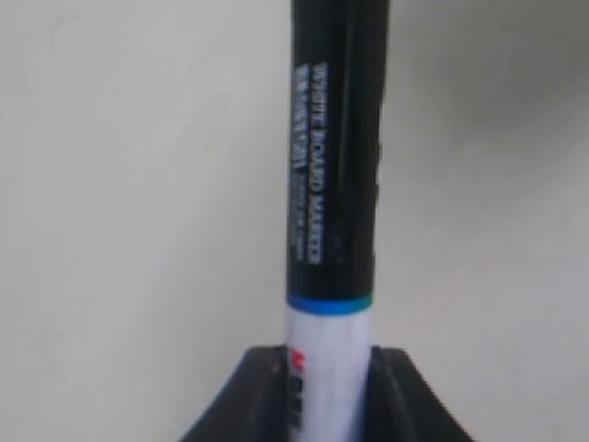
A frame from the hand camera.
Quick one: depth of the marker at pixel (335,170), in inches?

Estimated at 3.6 in.

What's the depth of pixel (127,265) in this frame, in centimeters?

Close to 19.7 cm.

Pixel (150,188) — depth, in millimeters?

Close to 192 mm.

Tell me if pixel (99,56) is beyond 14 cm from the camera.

yes

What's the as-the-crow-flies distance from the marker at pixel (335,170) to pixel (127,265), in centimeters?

roughly 12.0 cm

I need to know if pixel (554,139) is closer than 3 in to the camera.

no

